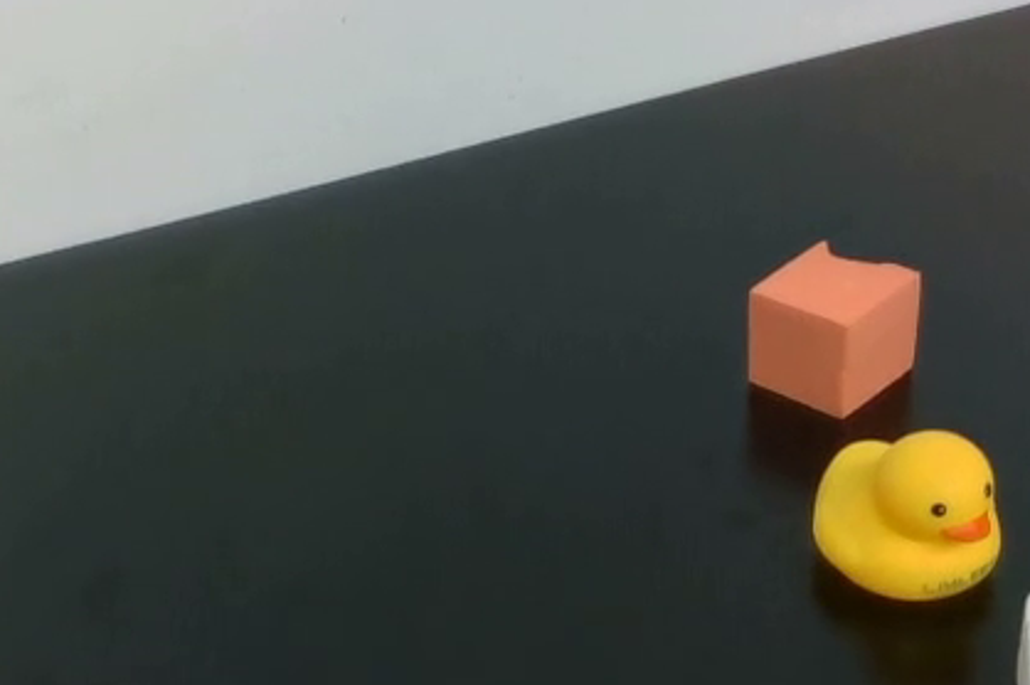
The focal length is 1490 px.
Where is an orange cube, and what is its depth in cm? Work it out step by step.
Location: (834, 324)
Endpoints: (749, 305), (912, 354)
Apparent size = sqrt((912 - 749)**2 + (354 - 305)**2) = 170 px
Real size ~ 5.6 cm
Distance = focal length * real size / apparent size = 1490 * 5.6 / 170 = 49.1 cm
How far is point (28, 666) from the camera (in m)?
0.49
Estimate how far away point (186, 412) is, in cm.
59.9
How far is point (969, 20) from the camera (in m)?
0.73
